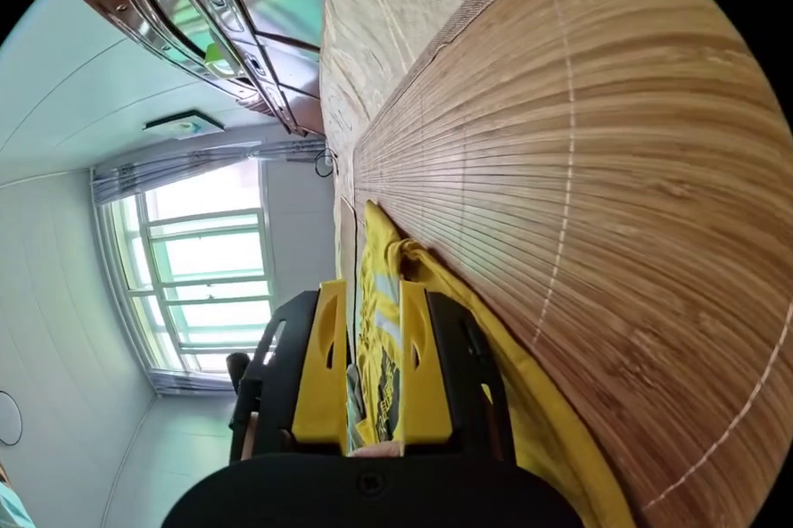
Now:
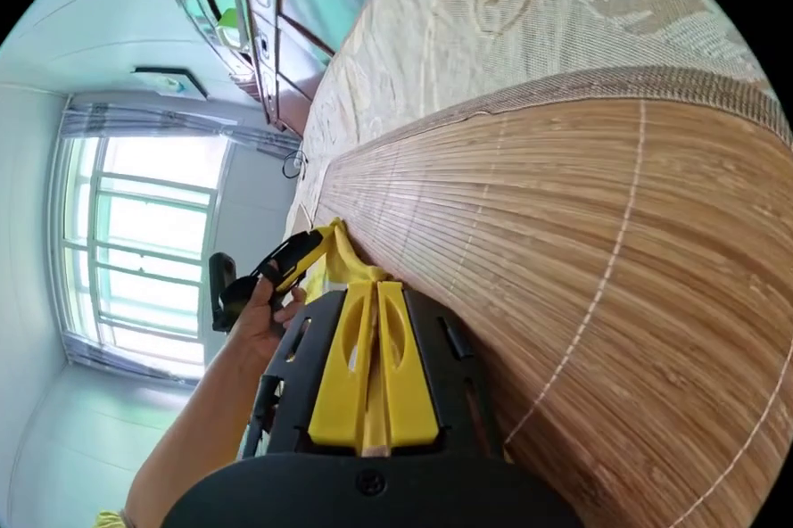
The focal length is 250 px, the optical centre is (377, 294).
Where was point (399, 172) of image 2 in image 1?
[404, 129]
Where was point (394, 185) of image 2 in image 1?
[404, 142]
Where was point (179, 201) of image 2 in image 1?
[230, 227]
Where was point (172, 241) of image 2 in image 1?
[233, 264]
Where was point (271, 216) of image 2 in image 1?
[319, 217]
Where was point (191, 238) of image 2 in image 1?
[250, 257]
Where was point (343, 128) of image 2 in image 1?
[354, 112]
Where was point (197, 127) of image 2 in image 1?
[225, 157]
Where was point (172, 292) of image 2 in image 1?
[245, 311]
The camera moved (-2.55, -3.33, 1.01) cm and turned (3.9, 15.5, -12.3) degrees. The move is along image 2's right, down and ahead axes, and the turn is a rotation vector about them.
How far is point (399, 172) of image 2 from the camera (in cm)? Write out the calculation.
Match in image 1: (404, 129)
Lens distortion: too large to triangulate
Depth by eye ≈ 25.4 cm
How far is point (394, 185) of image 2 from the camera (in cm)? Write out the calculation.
Match in image 1: (404, 142)
Lens distortion: too large to triangulate
Depth by eye ≈ 26.1 cm
